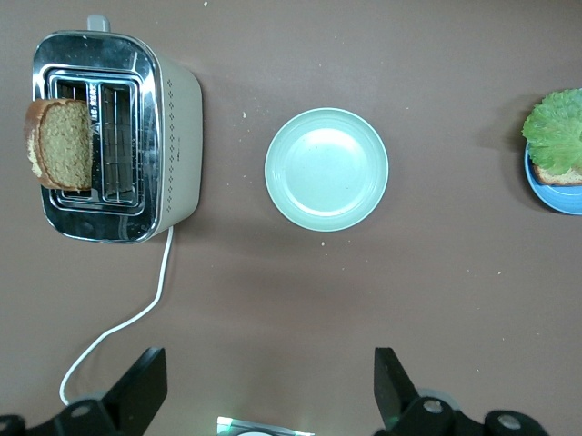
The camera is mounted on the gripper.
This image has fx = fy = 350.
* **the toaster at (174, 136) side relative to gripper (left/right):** left
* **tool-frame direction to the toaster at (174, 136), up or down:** up
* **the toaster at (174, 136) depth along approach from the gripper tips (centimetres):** 30.5
